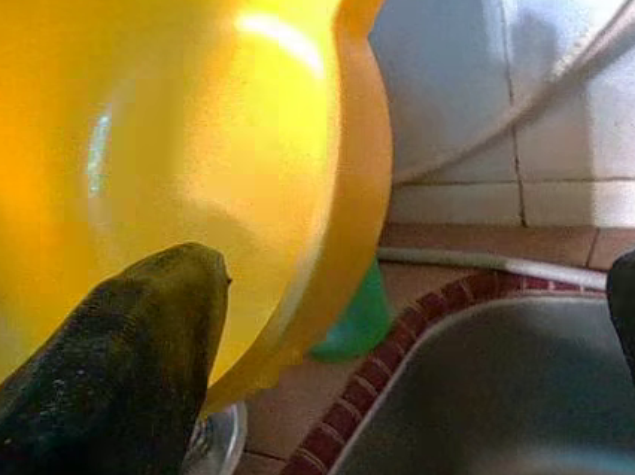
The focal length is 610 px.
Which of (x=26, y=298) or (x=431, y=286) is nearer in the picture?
(x=26, y=298)

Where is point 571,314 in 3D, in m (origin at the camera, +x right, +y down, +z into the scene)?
(0.162, 0.049, 0.367)

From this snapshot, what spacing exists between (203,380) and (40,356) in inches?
1.13

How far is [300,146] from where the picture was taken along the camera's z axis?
0.150 meters

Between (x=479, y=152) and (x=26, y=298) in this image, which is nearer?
(x=26, y=298)

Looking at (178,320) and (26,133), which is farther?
(26,133)

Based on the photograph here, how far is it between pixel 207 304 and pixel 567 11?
1.196ft

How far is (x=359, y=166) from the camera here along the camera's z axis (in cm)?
10.0

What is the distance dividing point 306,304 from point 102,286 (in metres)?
0.031

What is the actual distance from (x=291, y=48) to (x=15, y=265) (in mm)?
93

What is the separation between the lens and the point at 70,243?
171 millimetres

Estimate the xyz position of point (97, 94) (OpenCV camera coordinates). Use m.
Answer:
(-0.063, -0.041, 0.177)

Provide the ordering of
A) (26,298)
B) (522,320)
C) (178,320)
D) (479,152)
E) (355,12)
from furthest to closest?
(479,152) → (522,320) → (26,298) → (355,12) → (178,320)

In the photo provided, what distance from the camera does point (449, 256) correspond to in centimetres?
42.0

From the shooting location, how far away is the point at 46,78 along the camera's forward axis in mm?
173

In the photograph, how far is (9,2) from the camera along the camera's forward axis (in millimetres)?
163

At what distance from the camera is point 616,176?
0.399 meters

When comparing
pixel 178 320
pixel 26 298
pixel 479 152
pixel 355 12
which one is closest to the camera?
pixel 178 320

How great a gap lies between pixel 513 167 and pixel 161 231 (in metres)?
0.332

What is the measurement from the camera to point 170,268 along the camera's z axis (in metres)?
0.089

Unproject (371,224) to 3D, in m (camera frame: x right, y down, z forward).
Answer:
(0.010, -0.002, 0.106)

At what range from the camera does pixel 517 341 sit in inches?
15.19

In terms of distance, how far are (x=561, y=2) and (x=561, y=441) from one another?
297 millimetres
